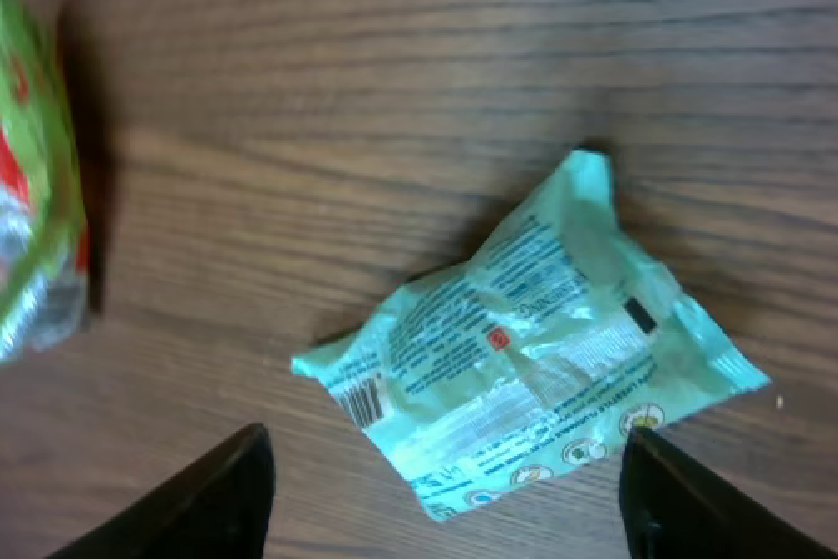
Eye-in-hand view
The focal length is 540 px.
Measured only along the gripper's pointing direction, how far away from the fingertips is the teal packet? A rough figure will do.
Looks like 5 cm.

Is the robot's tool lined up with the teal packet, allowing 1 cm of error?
No.

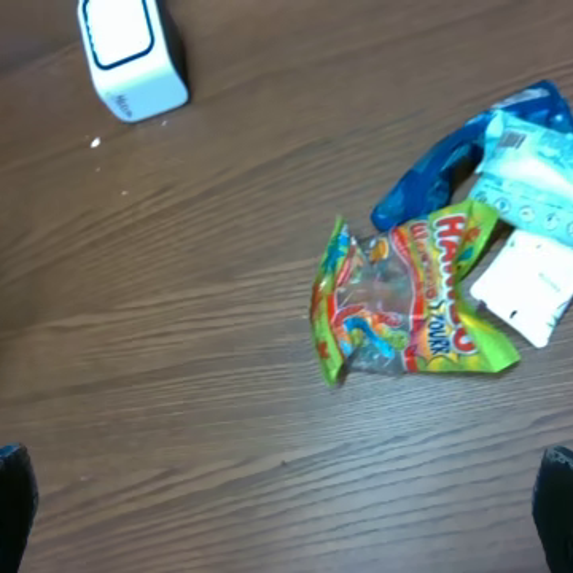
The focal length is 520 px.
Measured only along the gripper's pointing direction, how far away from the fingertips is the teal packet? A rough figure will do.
Looks like 28 cm.

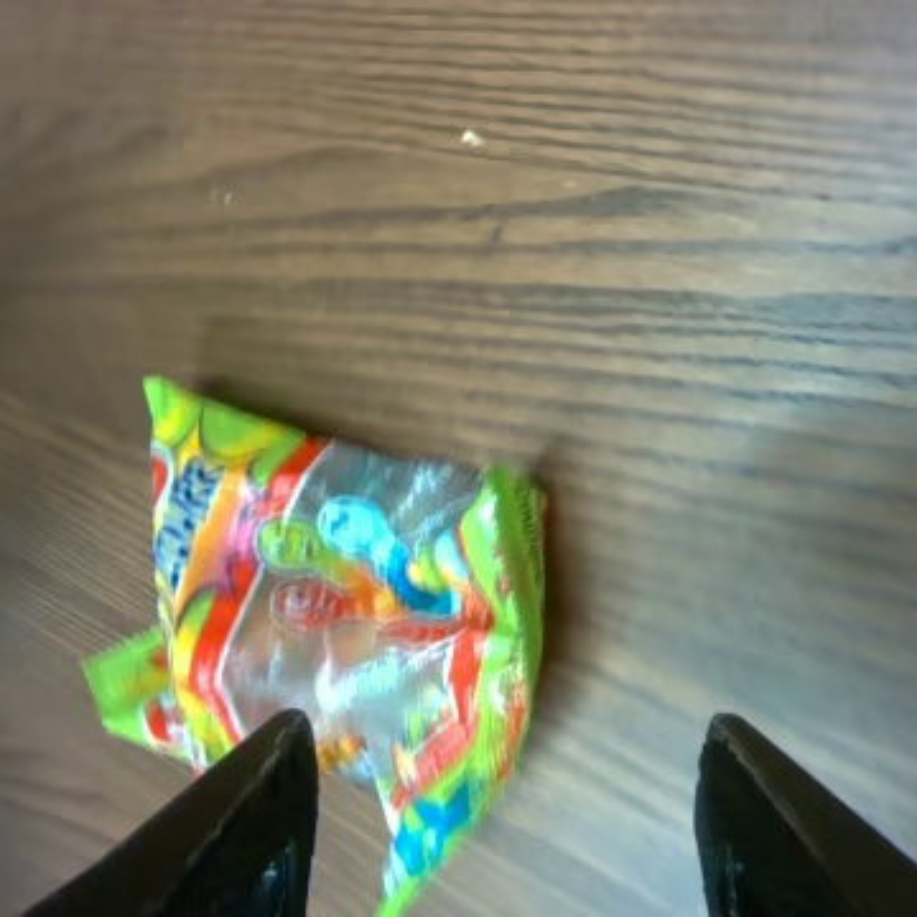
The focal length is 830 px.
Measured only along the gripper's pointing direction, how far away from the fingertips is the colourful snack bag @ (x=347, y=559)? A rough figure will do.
Looks like 13 cm.

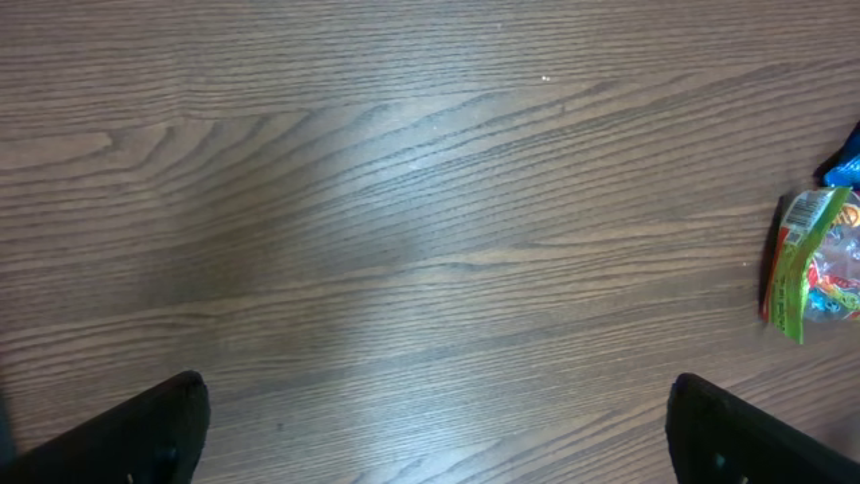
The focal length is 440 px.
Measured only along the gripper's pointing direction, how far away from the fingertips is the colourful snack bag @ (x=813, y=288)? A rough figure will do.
Looks like 26 cm.

